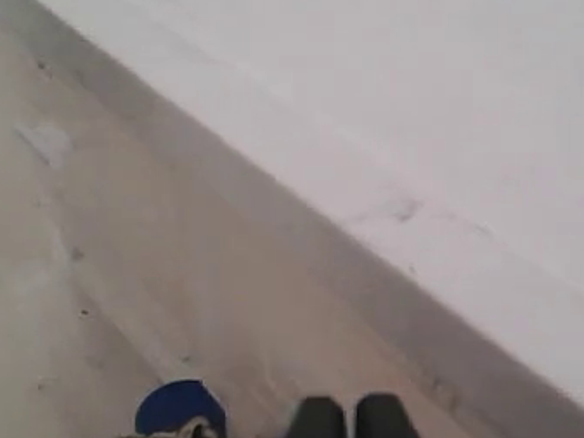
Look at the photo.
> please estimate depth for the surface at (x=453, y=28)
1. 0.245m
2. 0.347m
1. 0.245m
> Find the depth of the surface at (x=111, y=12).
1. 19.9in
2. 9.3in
2. 9.3in
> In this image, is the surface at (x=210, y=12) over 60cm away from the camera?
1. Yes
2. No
2. No
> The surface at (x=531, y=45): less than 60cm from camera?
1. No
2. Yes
2. Yes
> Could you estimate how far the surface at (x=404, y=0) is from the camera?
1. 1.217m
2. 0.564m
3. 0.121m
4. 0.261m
4. 0.261m
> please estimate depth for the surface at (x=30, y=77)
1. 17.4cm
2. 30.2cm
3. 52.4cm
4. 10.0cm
2. 30.2cm
